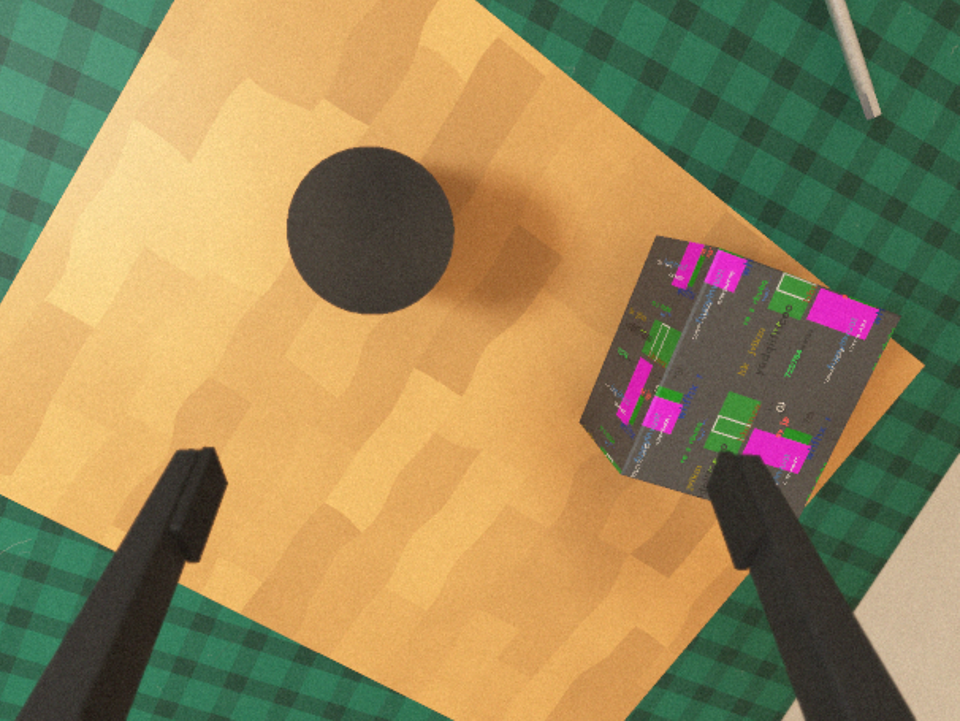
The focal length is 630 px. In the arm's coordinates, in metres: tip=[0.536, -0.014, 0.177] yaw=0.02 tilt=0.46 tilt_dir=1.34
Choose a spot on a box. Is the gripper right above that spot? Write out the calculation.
Box: pixel (731, 371)
Going straight down, the gripper lands at: (426, 323)
Error right in the picture ≈ 0.098 m
Error up in the picture ≈ -0.007 m
Picture right, in the arm's axes = (cos(yaw), sin(yaw)) = (cos(0.02), sin(0.02)) = (1.000, 0.020)
Picture up, in the arm's axes = (-sin(yaw), cos(yaw)) = (-0.020, 1.000)
Move = error right × picture right + error up × picture up = 0.098 × (1.000, 0.020) + (-0.007) × (-0.020, 1.000) = (0.098, -0.005) m
Target = tip + move = (0.536, -0.014) + (0.098, -0.005) = (0.634, -0.019) m
Length of the move = √(0.098² + (-0.005)²) = 0.098 m
Lined up (within 0.02 m)? 0.098 ≥ 0.02, so no
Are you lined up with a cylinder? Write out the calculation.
Cylinder: pixel (369, 230)
Going straight down, the gripper lands at: (426, 323)
Error right in the picture ≈ -0.019 m
Error up in the picture ≈ 0.041 m
Picture right, in the arm's axes = (cos(yaw), sin(yaw)) = (cos(0.02), sin(0.02)) = (1.000, 0.020)
Picture up, in the arm's axes = (-sin(yaw), cos(yaw)) = (-0.020, 1.000)
Move = error right × picture right + error up × picture up = -0.019 × (1.000, 0.020) + 0.041 × (-0.020, 1.000) = (-0.020, 0.041) m
Target = tip + move = (0.536, -0.014) + (-0.020, 0.041) = (0.516, 0.027) m
Length of the move = √((-0.020)² + 0.041²) = 0.046 m
Lined up (within 0.02 m)? 0.046 ≥ 0.02, so no
